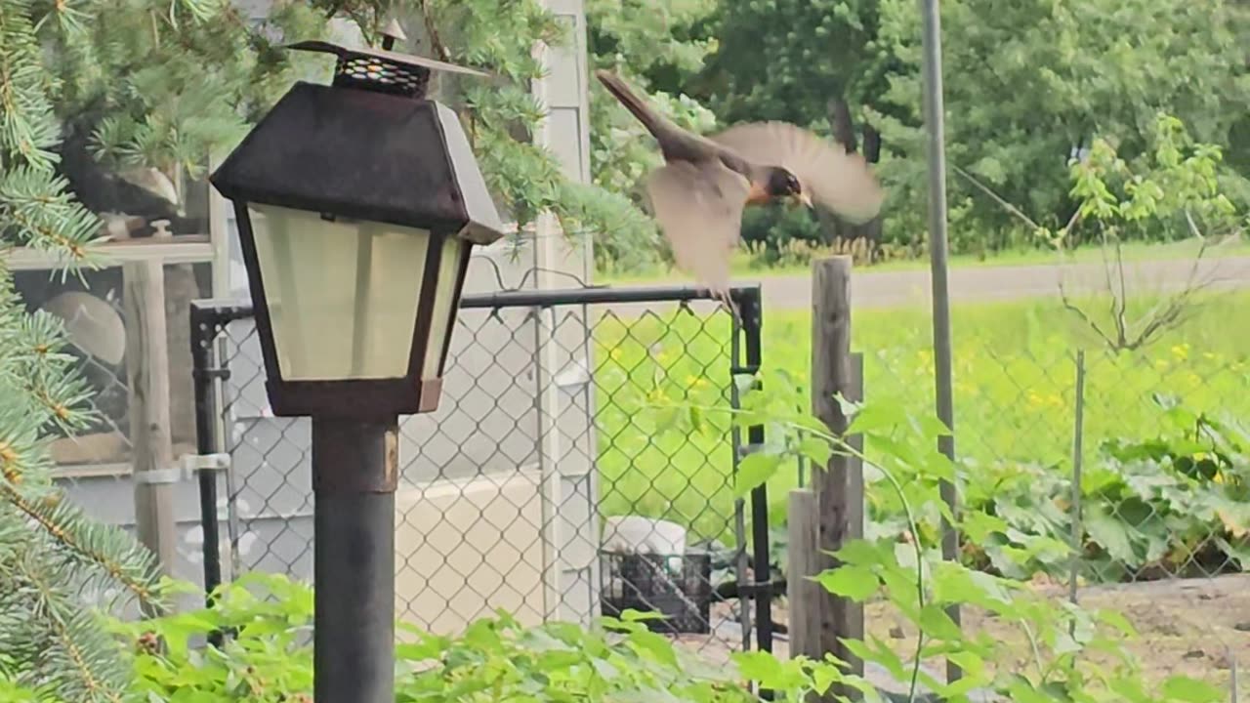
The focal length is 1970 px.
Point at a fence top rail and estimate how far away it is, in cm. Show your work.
Location: (507, 298)
Edge pixels: (191, 312), (757, 288)
Span in pixels = √((757 − 191)² + (312 − 288)²) = 567 px
True span ≈ 102.5 cm
Distance = focal length × true span / span in pixels = 1970 × 102.5 / 567 = 356.1 cm
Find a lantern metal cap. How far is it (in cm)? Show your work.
Location: (362, 163)
Edge pixels: (235, 147), (485, 183)
Span in pixels = √((485 − 235)² + (183 − 147)²) = 253 px
True span ≈ 27.7 cm
Distance = focal length × true span / span in pixels = 1970 × 27.7 / 253 = 215.7 cm
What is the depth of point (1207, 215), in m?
3.943
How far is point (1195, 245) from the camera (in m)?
3.920
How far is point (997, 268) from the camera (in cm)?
384.0
